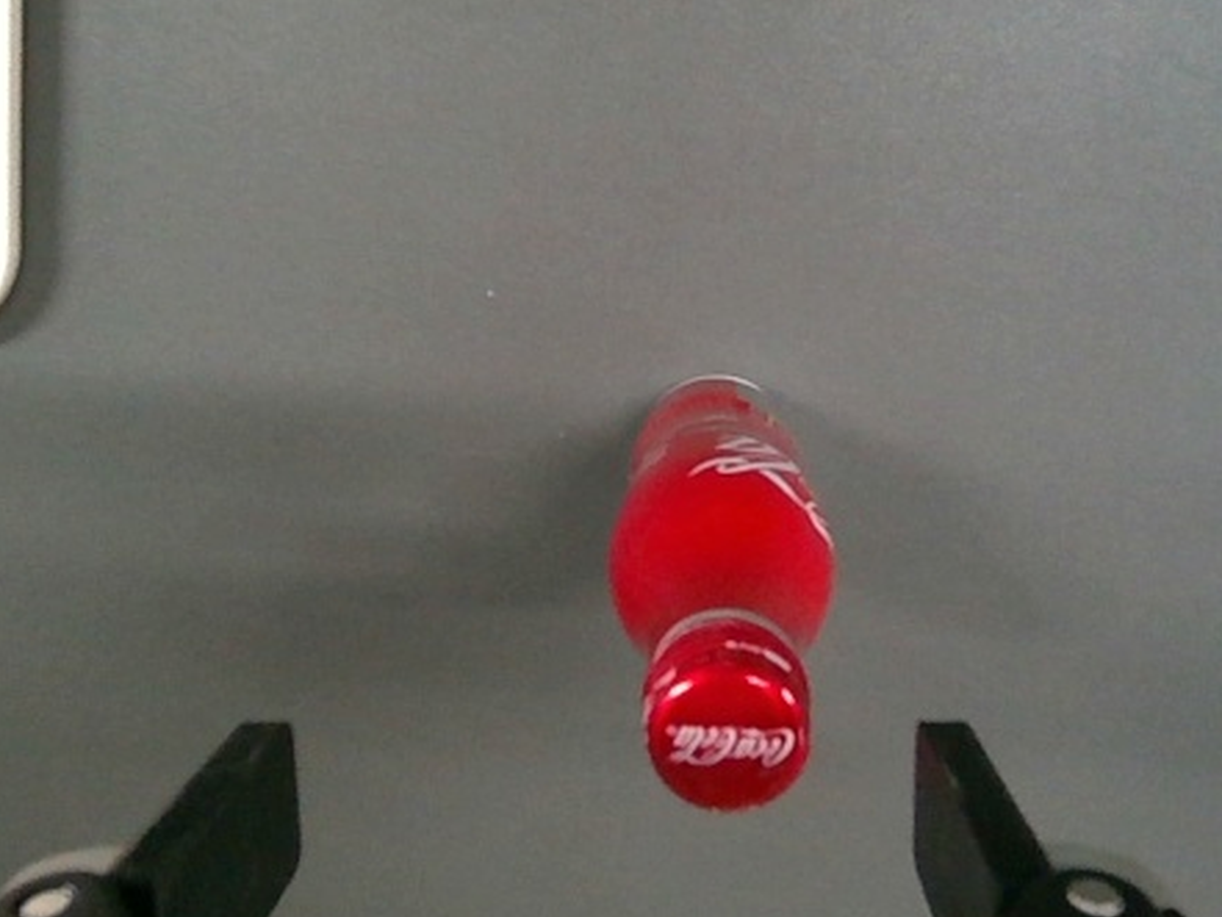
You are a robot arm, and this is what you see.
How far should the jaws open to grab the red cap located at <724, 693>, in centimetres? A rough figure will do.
3 cm
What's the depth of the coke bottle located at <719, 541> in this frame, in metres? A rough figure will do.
0.22 m
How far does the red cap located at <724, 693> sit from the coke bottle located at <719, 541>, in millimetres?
51 mm
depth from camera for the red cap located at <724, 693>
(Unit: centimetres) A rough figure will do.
17 cm
